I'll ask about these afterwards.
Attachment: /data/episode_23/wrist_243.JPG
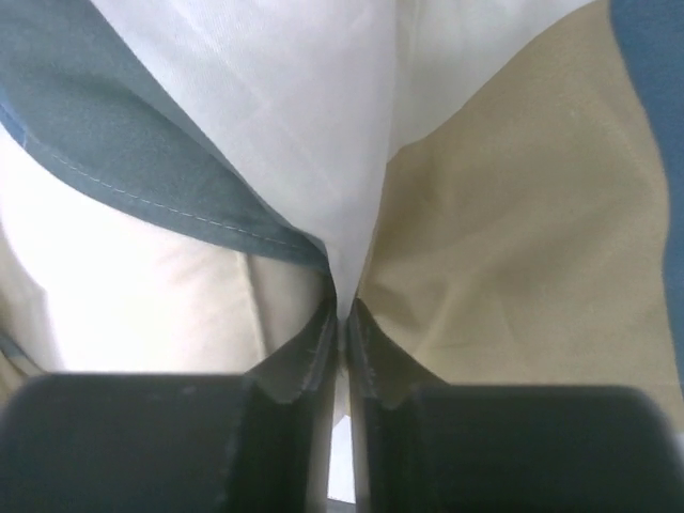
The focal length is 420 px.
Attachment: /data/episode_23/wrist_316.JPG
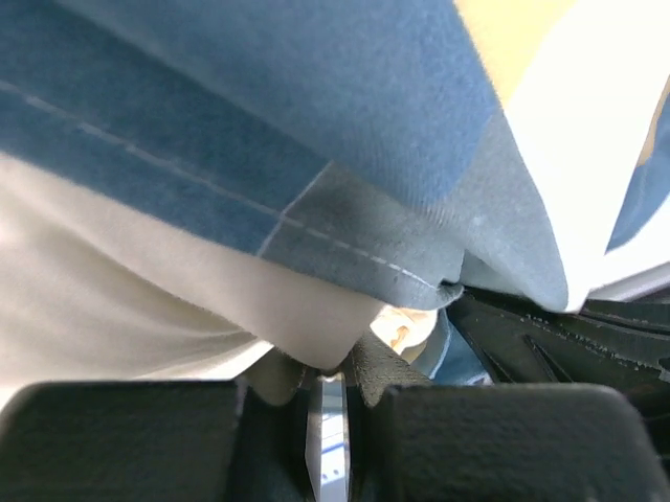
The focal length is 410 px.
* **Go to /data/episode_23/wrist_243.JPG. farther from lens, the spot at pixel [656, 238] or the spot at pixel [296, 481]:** spot at pixel [656, 238]
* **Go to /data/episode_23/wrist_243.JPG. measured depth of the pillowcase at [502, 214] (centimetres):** 14.0
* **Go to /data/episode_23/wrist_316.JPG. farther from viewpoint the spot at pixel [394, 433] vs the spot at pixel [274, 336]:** spot at pixel [274, 336]
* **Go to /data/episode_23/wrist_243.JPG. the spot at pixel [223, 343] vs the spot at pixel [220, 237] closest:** spot at pixel [220, 237]
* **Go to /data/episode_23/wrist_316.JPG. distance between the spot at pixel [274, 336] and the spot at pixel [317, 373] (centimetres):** 1.4
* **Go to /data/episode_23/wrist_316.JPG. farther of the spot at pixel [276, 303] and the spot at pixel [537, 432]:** spot at pixel [276, 303]
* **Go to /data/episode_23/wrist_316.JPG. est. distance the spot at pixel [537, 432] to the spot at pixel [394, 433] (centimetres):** 1.1
